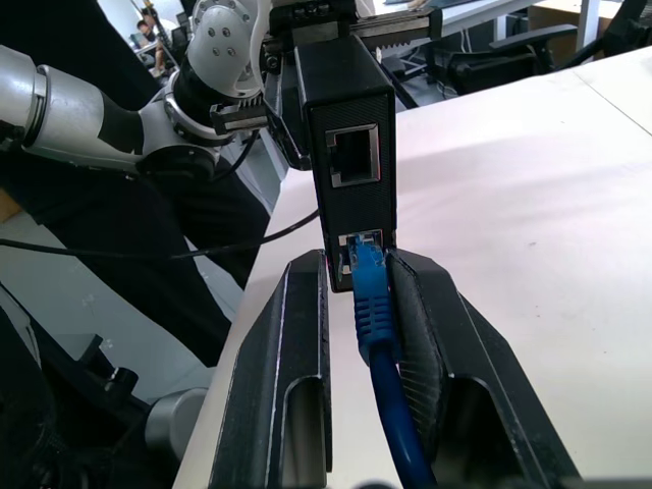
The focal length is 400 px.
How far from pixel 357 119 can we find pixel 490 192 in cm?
32.9

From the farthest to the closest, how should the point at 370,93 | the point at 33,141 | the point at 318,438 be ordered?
the point at 33,141 → the point at 370,93 → the point at 318,438

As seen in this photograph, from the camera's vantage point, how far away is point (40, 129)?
0.28 meters

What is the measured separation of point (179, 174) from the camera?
0.35 meters

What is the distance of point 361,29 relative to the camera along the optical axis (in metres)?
0.16

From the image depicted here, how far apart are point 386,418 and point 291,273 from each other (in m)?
0.03

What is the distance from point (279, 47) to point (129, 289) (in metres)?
0.73

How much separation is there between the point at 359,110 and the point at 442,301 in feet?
0.16

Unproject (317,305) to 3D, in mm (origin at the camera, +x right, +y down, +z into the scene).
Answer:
(0, 11, 72)

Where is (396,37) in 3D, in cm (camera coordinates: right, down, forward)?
(3.1, -8.3, 16.0)

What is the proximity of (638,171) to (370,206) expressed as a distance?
34.9 cm

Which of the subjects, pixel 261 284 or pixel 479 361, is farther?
pixel 261 284

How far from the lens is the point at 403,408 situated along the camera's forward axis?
70mm

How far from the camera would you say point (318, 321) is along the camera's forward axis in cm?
6.9

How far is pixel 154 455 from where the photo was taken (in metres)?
0.39

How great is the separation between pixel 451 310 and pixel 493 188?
35.6cm

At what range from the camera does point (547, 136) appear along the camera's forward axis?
434 millimetres

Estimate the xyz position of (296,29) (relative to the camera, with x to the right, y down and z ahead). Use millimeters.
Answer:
(-9, -81, 150)

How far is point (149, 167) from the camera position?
339 millimetres

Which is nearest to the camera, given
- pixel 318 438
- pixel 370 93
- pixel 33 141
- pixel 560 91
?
pixel 318 438

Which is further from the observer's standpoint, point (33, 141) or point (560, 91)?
point (560, 91)

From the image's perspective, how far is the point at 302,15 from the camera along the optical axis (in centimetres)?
14.7

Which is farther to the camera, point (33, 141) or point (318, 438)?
point (33, 141)
